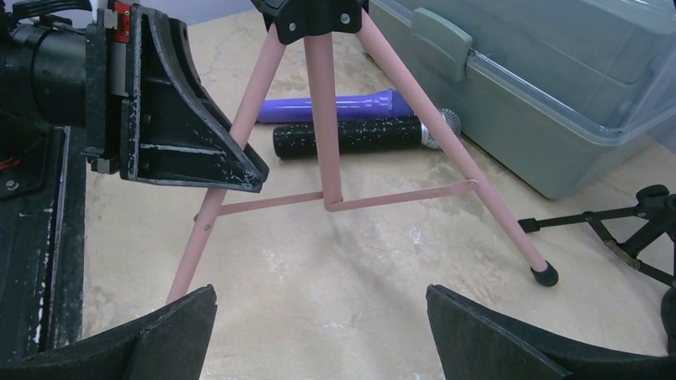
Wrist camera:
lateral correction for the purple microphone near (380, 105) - 78mm right
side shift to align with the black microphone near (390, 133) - 85mm right
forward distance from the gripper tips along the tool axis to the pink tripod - 164mm
